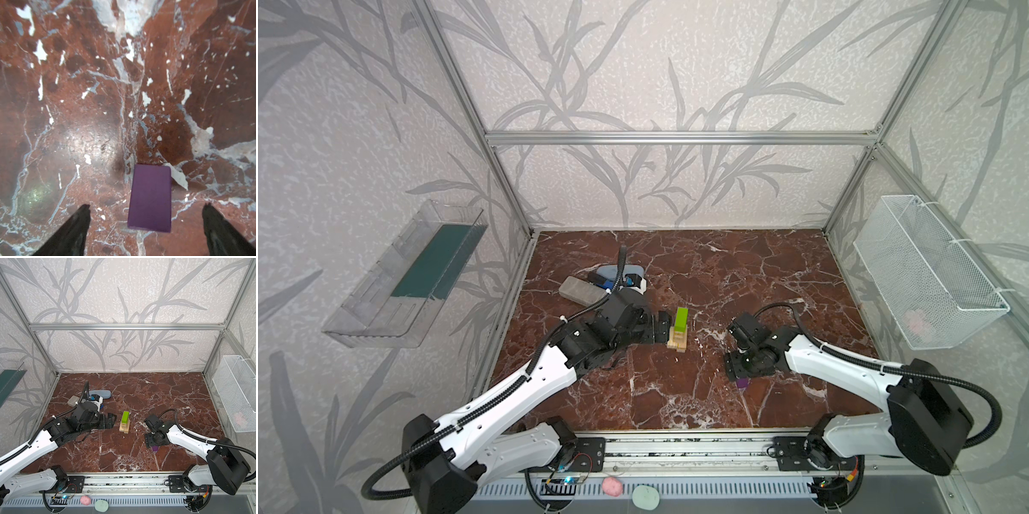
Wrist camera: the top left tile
[INFO] breadth of the purple block seen at 150,192 (inches): 1.1
[INFO] the purple block seen at 150,192 camera range (inches): 4.1
